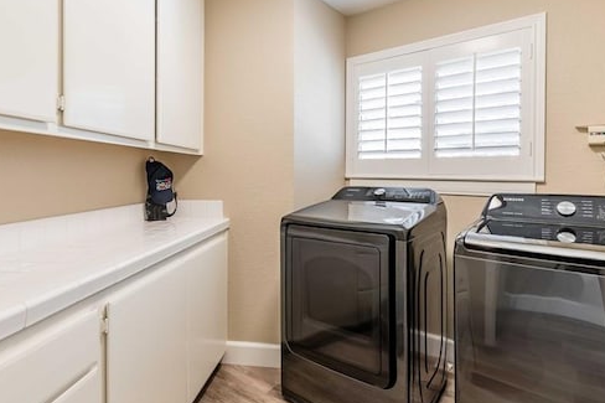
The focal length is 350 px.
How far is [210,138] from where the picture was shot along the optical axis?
89.8 inches

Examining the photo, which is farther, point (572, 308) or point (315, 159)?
point (315, 159)

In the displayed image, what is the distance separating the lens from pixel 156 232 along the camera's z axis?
1737mm

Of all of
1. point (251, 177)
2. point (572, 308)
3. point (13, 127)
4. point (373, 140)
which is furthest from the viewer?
point (373, 140)

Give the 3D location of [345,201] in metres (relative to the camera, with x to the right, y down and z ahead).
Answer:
(0.26, -0.01, 2.19)

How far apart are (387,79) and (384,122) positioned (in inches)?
12.1

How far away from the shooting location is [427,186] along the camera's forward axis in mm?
2434

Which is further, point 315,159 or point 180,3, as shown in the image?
point 315,159

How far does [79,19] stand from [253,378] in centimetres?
203

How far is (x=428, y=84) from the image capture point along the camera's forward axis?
238 centimetres

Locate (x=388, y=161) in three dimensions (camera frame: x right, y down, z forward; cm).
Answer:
(62, -30, 258)

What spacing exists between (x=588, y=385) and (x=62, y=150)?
2.14 meters

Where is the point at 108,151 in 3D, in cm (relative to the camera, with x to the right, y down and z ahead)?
(-103, -27, 181)

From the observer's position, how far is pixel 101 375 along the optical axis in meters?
1.07

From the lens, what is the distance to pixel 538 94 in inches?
79.6

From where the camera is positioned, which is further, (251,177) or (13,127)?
(251,177)

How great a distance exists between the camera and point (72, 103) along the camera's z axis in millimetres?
1175

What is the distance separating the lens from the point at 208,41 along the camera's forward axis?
2240mm

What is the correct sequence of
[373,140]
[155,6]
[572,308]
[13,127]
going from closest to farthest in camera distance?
[13,127], [572,308], [155,6], [373,140]

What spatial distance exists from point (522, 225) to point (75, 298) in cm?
168

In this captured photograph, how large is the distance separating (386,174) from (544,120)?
974 mm

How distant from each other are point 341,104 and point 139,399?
224 centimetres

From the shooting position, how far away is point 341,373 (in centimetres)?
172
